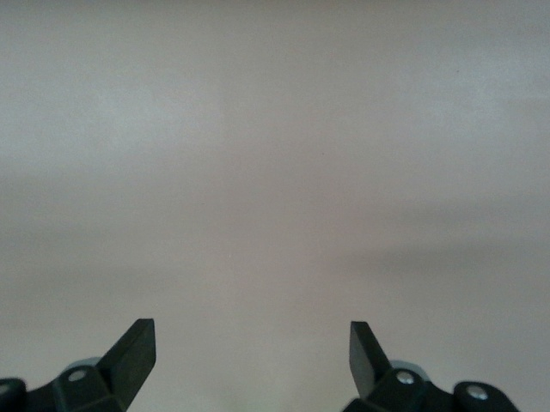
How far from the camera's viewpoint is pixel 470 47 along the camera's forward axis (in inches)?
20.26

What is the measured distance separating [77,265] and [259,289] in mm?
334

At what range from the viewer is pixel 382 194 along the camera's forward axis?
1.829 feet

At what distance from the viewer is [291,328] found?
60.3cm

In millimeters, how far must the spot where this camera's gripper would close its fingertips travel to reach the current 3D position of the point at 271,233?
413

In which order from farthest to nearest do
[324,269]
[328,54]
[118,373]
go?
1. [324,269]
2. [328,54]
3. [118,373]

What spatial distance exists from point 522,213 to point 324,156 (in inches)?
13.61

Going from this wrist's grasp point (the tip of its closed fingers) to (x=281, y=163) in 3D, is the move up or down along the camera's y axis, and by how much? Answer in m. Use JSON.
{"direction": "up", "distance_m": 0.133}

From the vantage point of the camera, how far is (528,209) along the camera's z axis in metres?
0.551

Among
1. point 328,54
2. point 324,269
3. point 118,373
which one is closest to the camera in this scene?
point 118,373

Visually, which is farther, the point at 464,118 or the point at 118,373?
the point at 464,118

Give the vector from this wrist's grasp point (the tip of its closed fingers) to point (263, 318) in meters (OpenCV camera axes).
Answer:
(-0.014, 0.143, 0.438)

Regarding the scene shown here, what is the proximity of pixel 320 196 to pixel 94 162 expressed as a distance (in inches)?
15.45

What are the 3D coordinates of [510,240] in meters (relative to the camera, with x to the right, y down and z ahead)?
(0.396, 0.057, 0.560)

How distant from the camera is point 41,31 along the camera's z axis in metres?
0.536

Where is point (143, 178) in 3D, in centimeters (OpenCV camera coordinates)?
(-23.1, -5.0, 57.0)

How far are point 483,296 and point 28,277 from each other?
0.822 meters

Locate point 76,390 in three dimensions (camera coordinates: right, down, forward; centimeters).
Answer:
(-6.0, 5.5, 9.8)

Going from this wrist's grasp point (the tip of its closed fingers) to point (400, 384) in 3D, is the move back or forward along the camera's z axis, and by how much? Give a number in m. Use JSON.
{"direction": "back", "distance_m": 0.063}

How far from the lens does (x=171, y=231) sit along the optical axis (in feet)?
1.915

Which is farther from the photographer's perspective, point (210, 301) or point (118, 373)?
point (210, 301)

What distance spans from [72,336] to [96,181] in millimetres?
303

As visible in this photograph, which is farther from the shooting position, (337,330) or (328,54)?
(337,330)

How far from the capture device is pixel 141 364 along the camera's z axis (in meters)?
0.135

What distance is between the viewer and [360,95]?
1.750 ft

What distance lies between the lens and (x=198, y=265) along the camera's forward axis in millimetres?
592

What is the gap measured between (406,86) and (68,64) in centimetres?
55.3
